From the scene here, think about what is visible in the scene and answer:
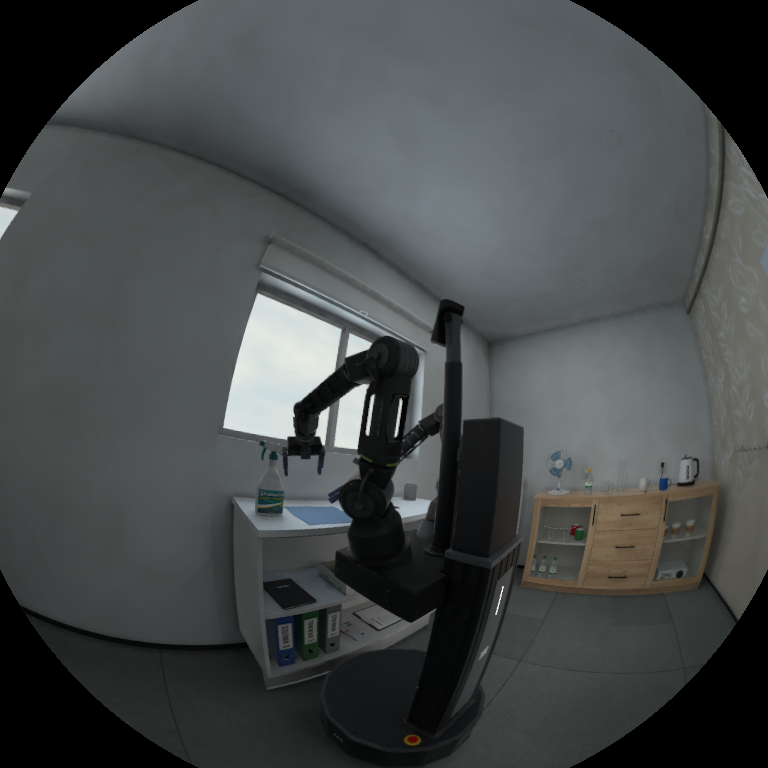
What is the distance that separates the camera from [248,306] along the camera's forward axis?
1.055m

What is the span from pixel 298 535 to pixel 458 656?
1.917 ft

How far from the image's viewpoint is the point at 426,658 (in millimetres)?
368

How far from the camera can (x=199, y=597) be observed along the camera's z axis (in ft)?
2.096

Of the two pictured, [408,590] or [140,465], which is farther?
[140,465]

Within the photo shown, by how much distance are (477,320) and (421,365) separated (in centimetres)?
99.7

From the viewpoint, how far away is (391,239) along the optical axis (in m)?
1.573

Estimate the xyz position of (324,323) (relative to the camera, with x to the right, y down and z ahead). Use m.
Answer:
(-1.180, -1.200, 4.910)

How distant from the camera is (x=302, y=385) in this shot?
442.0 cm

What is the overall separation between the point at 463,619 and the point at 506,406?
8.235 ft

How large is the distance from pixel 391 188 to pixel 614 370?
8.036 ft

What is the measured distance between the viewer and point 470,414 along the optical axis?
2.372m

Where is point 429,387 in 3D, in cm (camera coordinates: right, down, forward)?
(34.8, 2.7, 194.6)

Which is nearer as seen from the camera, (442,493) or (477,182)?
(442,493)

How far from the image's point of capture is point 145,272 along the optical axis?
0.692 meters

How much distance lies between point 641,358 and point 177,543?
3518mm

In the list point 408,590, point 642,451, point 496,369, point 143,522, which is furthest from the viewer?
point 496,369

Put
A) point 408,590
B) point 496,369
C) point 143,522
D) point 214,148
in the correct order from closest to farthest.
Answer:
point 408,590, point 143,522, point 214,148, point 496,369

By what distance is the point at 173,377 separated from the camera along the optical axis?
0.790 metres

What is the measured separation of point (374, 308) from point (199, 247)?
110.9 centimetres

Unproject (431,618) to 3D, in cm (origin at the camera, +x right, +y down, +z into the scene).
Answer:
(32.2, 159.0, 120.8)

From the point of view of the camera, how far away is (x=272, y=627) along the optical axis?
60.0cm

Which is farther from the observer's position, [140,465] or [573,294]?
[573,294]
